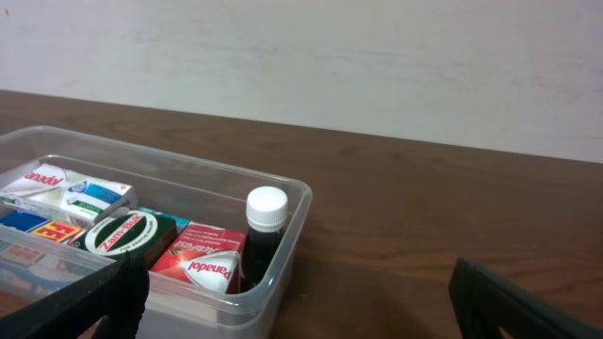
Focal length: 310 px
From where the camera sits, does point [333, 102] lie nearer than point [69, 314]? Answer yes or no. no
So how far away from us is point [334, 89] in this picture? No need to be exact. roughly 56 cm
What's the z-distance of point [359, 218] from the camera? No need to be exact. roughly 38 cm
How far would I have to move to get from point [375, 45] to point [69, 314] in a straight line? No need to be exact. roughly 53 cm
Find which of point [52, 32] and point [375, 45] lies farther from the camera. point [52, 32]
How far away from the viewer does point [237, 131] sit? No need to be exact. roughly 57 cm
